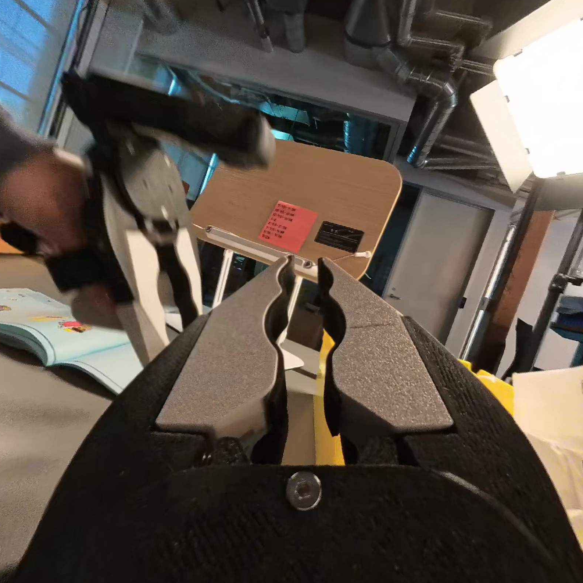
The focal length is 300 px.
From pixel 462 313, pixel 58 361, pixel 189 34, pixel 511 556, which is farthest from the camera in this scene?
pixel 462 313

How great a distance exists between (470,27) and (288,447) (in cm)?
322.9

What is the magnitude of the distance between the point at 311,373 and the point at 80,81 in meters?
0.43

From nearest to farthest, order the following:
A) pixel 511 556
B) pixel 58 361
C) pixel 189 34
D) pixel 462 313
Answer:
pixel 511 556 < pixel 58 361 < pixel 189 34 < pixel 462 313

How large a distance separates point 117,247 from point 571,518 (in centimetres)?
26.2

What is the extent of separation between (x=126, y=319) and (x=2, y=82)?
3.88m

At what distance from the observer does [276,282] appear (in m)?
0.11

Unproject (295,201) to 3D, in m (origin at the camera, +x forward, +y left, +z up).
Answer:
(0.500, -0.010, 0.153)

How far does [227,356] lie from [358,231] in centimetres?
40.5

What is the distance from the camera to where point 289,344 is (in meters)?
0.61

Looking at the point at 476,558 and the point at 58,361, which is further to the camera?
the point at 58,361

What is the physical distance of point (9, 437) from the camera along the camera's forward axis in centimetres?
19.3

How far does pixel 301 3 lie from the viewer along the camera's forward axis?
2.26m

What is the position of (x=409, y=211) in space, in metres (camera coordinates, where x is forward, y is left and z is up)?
(4.006, -1.662, 1.117)

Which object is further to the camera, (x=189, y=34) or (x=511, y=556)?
(x=189, y=34)

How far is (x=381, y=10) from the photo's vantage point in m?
2.13

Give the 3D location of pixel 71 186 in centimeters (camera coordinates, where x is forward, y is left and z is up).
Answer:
(19.0, 13.5, 6.5)

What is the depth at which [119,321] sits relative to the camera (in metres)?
0.19

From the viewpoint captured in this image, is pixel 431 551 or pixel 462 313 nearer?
pixel 431 551

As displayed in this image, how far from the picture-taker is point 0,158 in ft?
0.61

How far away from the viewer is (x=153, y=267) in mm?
196

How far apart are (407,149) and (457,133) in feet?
1.87

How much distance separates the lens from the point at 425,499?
4.8cm
